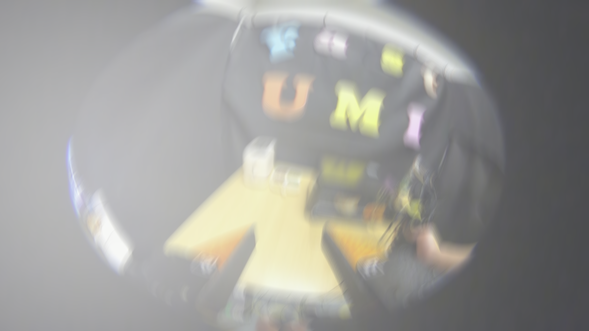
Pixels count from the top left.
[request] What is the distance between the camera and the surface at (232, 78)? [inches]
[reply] 26.4
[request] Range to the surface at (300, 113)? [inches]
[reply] 32.9
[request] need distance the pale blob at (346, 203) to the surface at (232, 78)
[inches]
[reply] 38.5
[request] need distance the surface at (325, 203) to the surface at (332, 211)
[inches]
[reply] 1.8
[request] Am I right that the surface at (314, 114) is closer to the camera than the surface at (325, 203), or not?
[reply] No.
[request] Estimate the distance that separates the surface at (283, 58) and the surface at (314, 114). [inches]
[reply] 18.9
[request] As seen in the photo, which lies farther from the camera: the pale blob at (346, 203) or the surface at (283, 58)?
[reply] surface at (283, 58)
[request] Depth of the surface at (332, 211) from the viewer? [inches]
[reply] 19.7
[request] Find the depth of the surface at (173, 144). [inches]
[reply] 19.9
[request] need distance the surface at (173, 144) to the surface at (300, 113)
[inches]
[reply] 28.6
